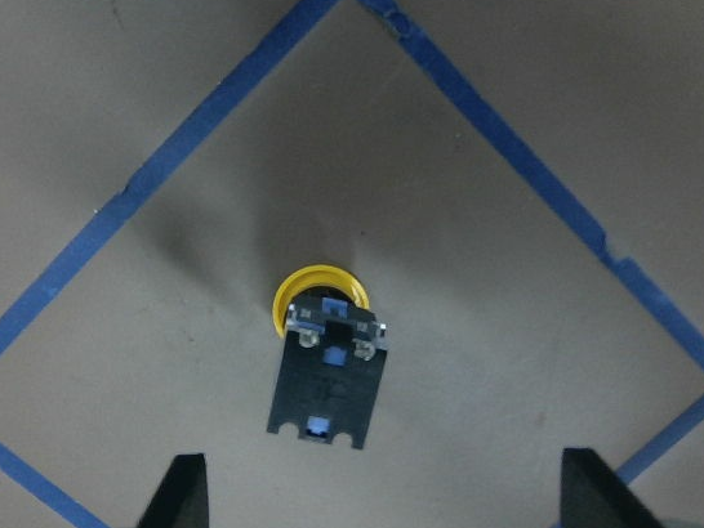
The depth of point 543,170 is 23.4 cm.
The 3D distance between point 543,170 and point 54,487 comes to 24.1 cm.
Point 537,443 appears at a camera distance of 26.5 cm.
